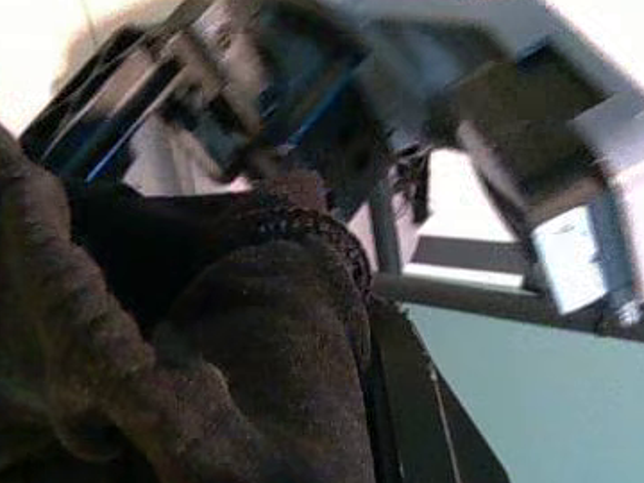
How far into the scene is point (408,326), counting from the camera? [centimeters] No need to be exact. Answer in JSON. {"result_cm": 9}
Is it the case that point (29,474) lies farther from the camera than point (326,449)? Answer in JSON. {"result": true}
Say how far point (408,326) is from point (29,474). [centimeters] No need to be exact. Answer in JSON. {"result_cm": 6}
From this vantage point, how far off is point (362,274)? [centimeters] No need to be exact. Answer in JSON. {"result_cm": 9}
Tell me the distance from the viewpoint to point (294,299). [centimeters] No need to be exact. Answer in JSON. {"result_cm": 8}
Tell me how far into the scene point (34,480) sits, measured from the camera. [centimeters] No need to be exact. Answer in JSON. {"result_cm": 11}
Could you estimate how far point (381,401) is from the camera? [centimeters] No need to be exact. Answer in JSON. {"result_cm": 8}
